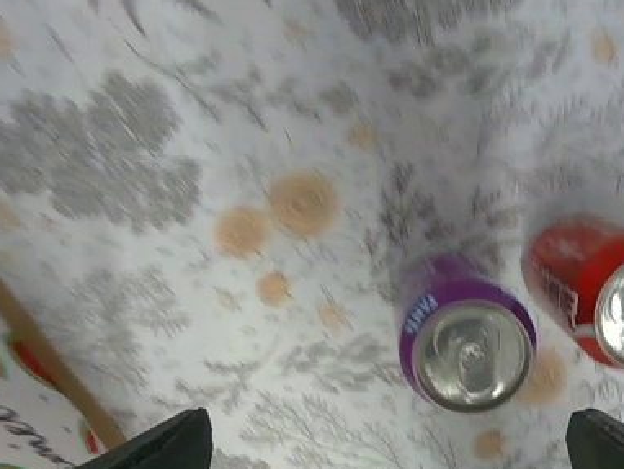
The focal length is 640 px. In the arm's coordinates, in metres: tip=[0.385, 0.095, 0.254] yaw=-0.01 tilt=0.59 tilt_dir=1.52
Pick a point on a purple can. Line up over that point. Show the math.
Purple can: pixel (469, 352)
Spot straight below the gripper: (381, 248)
Gap right in the picture ≈ 0.038 m
Gap up in the picture ≈ -0.029 m
Picture right, in the arm's axes = (cos(yaw), sin(yaw)) = (cos(-0.01), sin(-0.01)) = (1.000, -0.010)
Picture up, in the arm's axes = (-sin(yaw), cos(yaw)) = (0.010, 1.000)
Move = gap right · picture right + gap up · picture up = 0.038 · (1.000, -0.010) + (-0.029) · (0.010, 1.000) = (0.038, -0.029) m
New position = tip + move = (0.385, 0.095) + (0.038, -0.029) = (0.423, 0.066) m
Length of the move = √(0.038² + (-0.029)²) = 0.048 m
Already lined up (within 0.02 m)? 0.048 ≥ 0.02, so no
